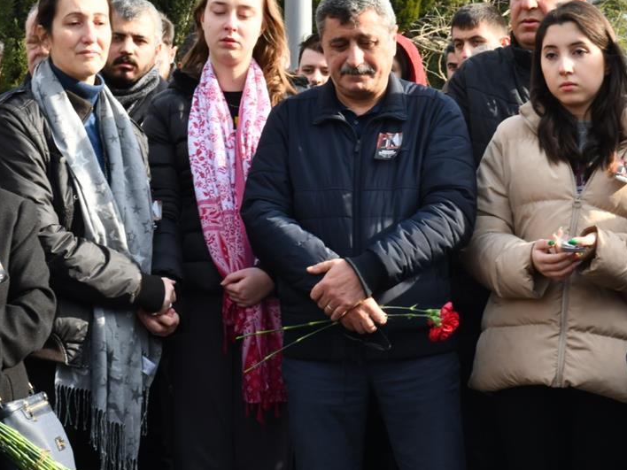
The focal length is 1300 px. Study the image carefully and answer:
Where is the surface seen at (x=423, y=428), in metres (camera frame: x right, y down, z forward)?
(0.38, 0.66, 4.44)

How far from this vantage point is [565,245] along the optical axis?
418 cm

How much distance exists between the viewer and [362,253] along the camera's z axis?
4.38m

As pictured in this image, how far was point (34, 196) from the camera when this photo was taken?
4531mm

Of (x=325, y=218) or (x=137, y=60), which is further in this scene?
(x=137, y=60)

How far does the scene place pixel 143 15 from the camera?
5.71 m

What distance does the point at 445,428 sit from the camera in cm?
446

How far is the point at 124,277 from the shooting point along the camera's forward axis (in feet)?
15.0

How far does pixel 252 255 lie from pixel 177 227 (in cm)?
31

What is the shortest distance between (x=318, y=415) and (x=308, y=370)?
0.16m

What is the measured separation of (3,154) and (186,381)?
1048mm

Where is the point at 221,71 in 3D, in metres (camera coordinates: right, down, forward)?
(-0.36, -0.64, 5.07)

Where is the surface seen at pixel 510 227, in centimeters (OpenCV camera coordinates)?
(70, -2, 460)

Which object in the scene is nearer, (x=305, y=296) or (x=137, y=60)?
(x=305, y=296)

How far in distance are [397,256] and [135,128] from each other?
49.1 inches

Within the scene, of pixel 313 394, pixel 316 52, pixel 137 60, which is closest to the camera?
pixel 313 394

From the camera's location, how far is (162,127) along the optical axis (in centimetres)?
501

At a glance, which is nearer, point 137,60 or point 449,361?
point 449,361

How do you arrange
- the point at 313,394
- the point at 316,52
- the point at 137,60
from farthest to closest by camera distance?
the point at 316,52 > the point at 137,60 > the point at 313,394

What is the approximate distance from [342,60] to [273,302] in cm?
94

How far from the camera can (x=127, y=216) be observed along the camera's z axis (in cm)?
477

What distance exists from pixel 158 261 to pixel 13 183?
605 millimetres

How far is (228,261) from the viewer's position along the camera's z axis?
4800 millimetres
